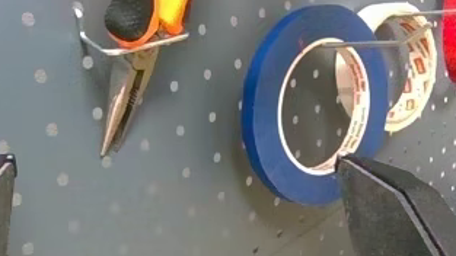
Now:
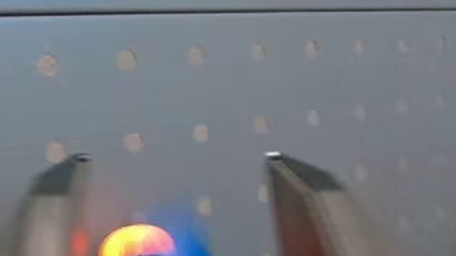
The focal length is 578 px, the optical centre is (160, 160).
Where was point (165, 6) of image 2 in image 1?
out of view
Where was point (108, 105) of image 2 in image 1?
out of view
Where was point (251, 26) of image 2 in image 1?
out of view
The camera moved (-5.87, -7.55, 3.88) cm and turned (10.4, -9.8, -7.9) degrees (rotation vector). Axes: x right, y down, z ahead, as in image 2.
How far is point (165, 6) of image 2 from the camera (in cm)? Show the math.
Same point in image 1: out of view, so can't triangulate
Depth ≈ 17.7 cm
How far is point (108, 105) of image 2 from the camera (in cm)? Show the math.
Same point in image 1: out of view, so can't triangulate
Depth ≈ 17.1 cm
